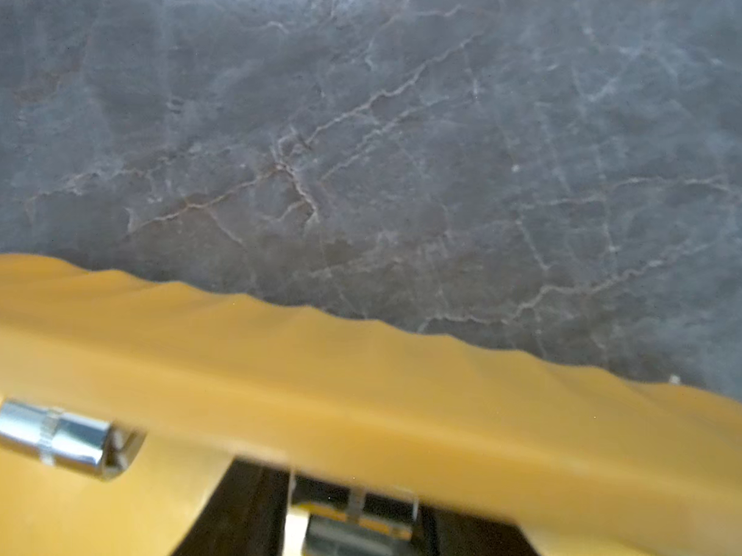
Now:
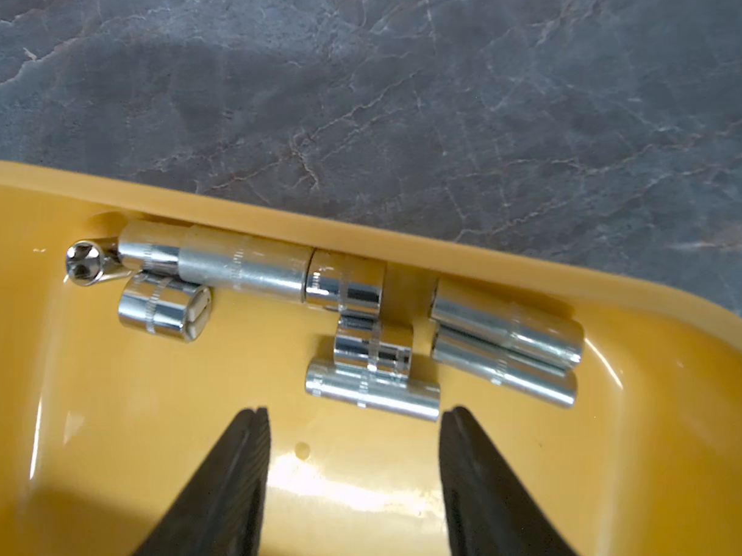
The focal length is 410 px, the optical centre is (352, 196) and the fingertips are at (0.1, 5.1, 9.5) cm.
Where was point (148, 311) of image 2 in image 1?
[45, 431]
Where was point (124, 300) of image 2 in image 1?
[7, 411]
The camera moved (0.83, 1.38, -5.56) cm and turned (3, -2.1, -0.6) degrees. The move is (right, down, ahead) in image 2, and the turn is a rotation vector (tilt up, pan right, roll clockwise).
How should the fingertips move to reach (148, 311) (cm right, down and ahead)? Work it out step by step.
Same point in image 1: (45, 431)
Lens distortion: small
Corrected for the turn = (45, 431) rotated by (-3, 2.1, 0.6) degrees = (56, 450)
Shift in y = 450 - 311 = 139 px
Pixels from centre = 450 - 196 = 254 px
Depth = (focal length * move down - pixels from centre * move ahead) / shift = (410 * 1.38 - 254 * (-5.56)) / 139 = (565.8 - (-1412.24)) / 139 = 1978.04 / 139 = 14.2 cm
Right of the camera ~ -7.1 cm
Down from the camera ~ 3.7 cm
From the fingertips = (right, down, depth) - fingertips = (-7.1, 3.7, 14.2) - (0.1, 5.1, 9.5) = (-7.2, -1.4, 4.7) cm
Is that point where the fingertips would close? no
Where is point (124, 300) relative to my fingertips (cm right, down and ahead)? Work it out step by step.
Same point in image 1: (7, 411)
Lens distortion: small
Corrected for the turn = (7, 411) rotated by (-3, 2.1, 0.6) degrees = (20, 429)
Shift in y = 429 - 300 = 129 px
Pixels from centre = 429 - 196 = 233 px
Depth = (focal length * move down - pixels from centre * move ahead) / shift = (410 * 1.38 - 233 * (-5.56)) / 129 = (565.8 - (-1295.48)) / 129 = 1861.28 / 129 = 14.4 cm
Right of the camera ~ -8.0 cm
Down from the camera ~ 3.5 cm
From the fingertips = (right, down, depth) - fingertips = (-8.0, 3.5, 14.4) - (0.1, 5.1, 9.5) = (-8.1, -1.6, 4.9) cm
Is that point where the fingertips would close? no
